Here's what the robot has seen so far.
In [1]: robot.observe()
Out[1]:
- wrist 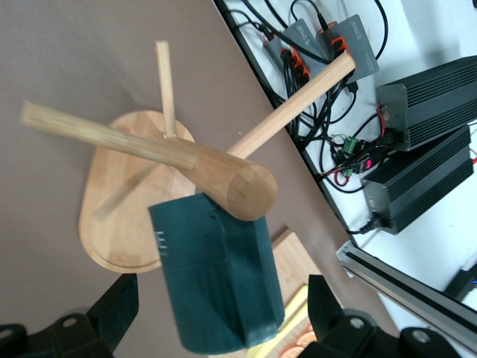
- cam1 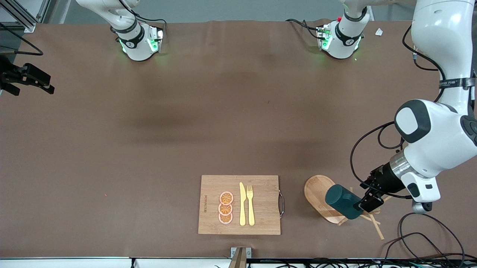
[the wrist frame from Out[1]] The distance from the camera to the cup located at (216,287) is 12.8cm.
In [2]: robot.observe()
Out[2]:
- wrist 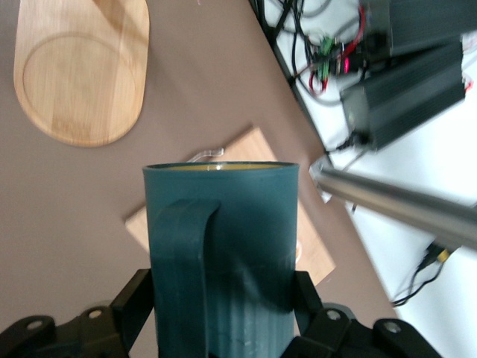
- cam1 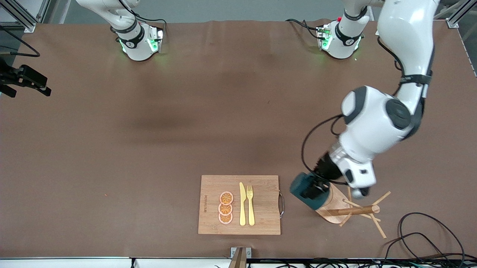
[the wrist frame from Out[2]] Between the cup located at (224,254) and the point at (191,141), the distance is 32.6cm.
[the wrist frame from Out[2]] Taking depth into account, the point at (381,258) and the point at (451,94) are 37.5cm apart.
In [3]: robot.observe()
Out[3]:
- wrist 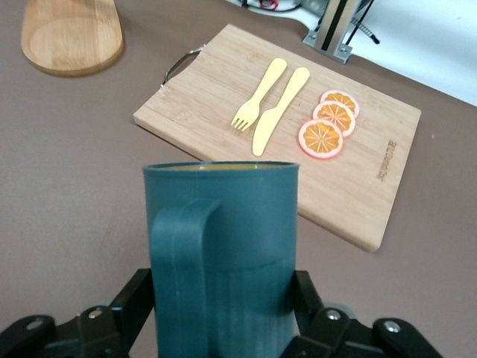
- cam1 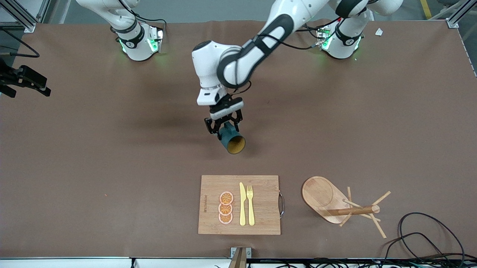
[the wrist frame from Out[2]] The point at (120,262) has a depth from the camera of 41.9cm.
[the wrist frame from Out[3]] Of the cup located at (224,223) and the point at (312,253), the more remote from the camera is the point at (312,253).
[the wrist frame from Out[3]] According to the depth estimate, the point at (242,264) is 12.1cm from the camera.
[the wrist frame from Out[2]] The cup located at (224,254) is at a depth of 11.6cm.
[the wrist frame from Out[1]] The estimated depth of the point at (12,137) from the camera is 31.5cm.
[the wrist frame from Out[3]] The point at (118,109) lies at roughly 38.1cm from the camera.
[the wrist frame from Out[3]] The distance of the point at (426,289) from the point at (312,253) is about 12.8cm.
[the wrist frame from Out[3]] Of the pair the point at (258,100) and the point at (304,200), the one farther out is the point at (258,100).
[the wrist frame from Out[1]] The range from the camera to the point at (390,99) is 51.2cm.
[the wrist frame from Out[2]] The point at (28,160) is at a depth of 34.7cm.
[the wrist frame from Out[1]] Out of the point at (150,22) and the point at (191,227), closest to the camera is the point at (191,227).
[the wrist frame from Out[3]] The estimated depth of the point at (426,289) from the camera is 30.9cm.
